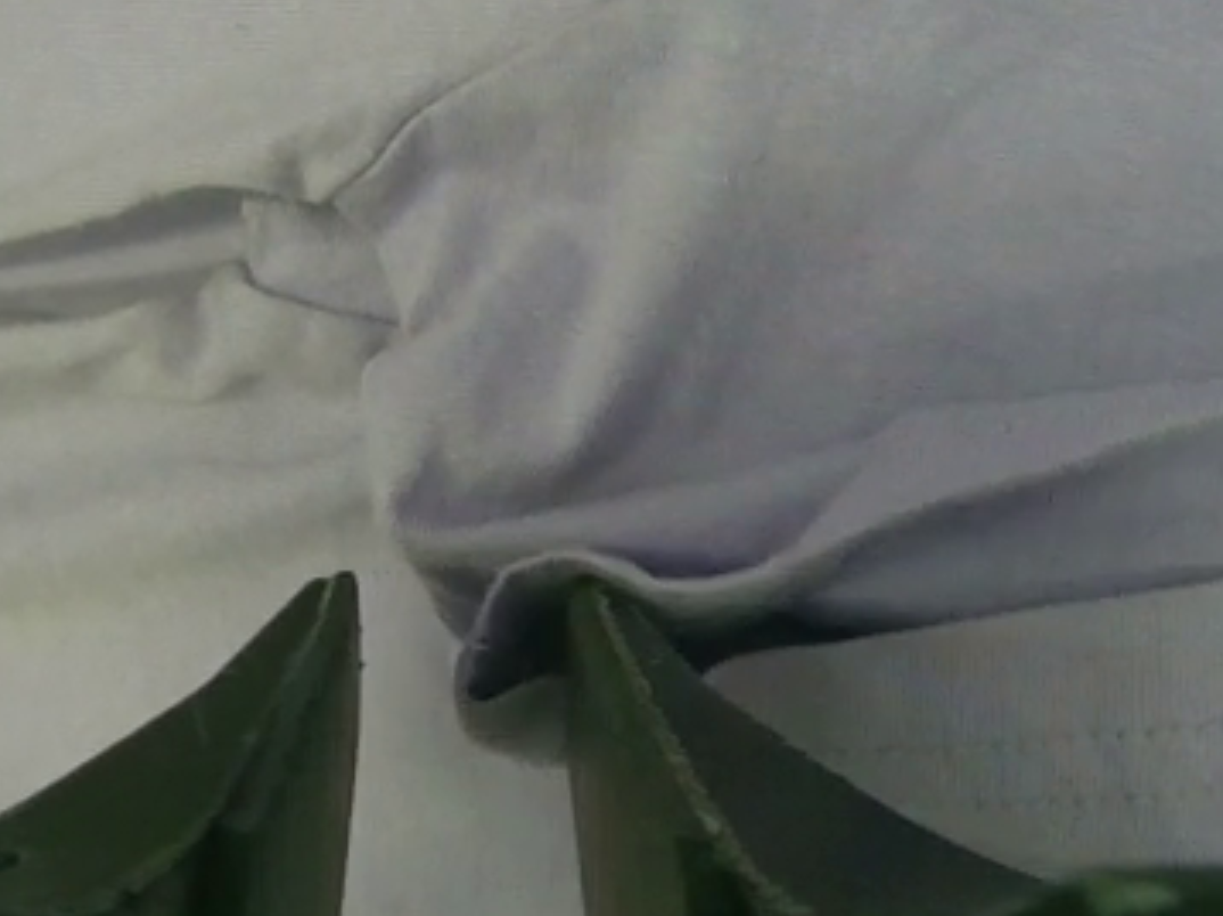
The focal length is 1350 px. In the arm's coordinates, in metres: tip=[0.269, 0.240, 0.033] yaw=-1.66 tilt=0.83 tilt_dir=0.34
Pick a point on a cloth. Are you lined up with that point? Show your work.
Cloth: at (15, 107)
Spot straight below the gripper: (495, 596)
Error right in the picture ≈ -0.075 m
Error up in the picture ≈ 0.061 m
Picture right, in the arm's axes = (cos(yaw), sin(yaw)) = (cos(-1.66), sin(-1.66)) = (-0.089, -0.996)
Picture up, in the arm's axes = (-sin(yaw), cos(yaw)) = (0.996, -0.089)
Move = error right * picture right + error up * picture up = -0.075 * (-0.089, -0.996) + 0.061 * (0.996, -0.089) = (0.067, 0.069) m
Goal = tip + move = (0.269, 0.240) + (0.067, 0.069) = (0.336, 0.309) m
Length of the move = sqrt(0.067^2 + 0.069^2) = 0.096 m
Lined up (within 0.02 m)? 0.096 >= 0.02, so no
